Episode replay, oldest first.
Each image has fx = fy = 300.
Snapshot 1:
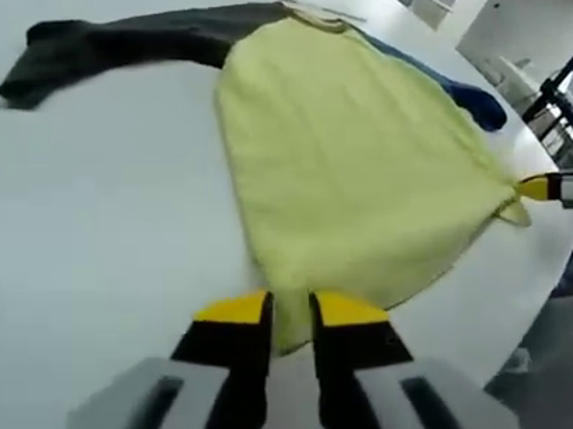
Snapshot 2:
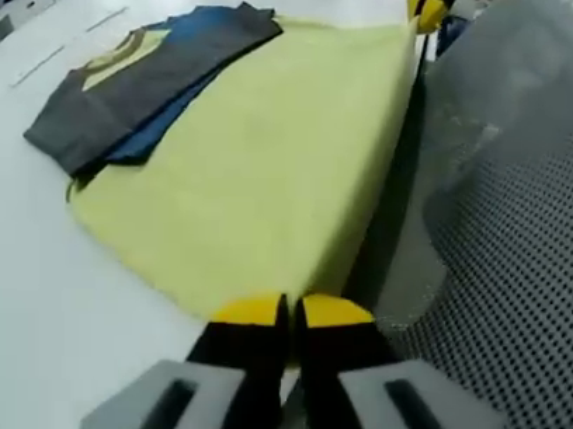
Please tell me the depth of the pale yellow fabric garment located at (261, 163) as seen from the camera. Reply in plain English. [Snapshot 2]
The pale yellow fabric garment located at (261, 163) appears at a camera distance of 0.20 m.
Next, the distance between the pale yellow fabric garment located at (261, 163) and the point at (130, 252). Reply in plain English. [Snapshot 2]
The pale yellow fabric garment located at (261, 163) and the point at (130, 252) sit about 0.11 m from each other.
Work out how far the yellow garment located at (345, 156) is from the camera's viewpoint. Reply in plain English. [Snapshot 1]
The distance between the lens and the yellow garment located at (345, 156) is 0.23 m.
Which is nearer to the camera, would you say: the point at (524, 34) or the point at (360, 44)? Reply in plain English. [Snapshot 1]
Depth-wise, of the point at (524, 34) and the point at (360, 44), the nearer is the point at (360, 44).
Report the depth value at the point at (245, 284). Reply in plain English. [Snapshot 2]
From the lens, the point at (245, 284) is about 0.15 m away.
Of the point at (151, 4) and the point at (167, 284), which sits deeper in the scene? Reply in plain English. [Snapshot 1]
Of the point at (151, 4) and the point at (167, 284), the one with the larger depth is the point at (151, 4).
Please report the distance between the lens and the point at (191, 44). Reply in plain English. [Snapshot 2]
The depth of the point at (191, 44) is 0.31 m.
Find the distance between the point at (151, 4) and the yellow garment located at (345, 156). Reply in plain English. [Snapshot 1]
From the point at (151, 4) to the yellow garment located at (345, 156) it is 0.30 m.
